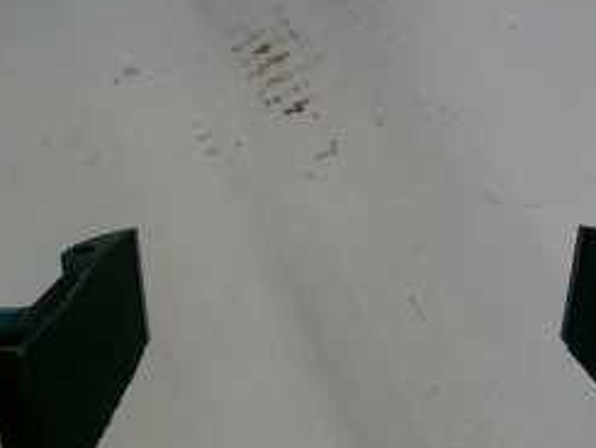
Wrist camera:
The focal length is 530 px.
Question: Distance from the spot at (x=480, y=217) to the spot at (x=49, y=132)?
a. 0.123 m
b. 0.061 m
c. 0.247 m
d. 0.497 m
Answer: c

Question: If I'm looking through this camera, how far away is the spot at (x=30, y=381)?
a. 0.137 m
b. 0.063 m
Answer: b

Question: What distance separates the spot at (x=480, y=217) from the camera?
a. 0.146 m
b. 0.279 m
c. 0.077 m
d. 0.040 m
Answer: b

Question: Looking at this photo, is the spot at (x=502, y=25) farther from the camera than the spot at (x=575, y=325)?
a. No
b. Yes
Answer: b

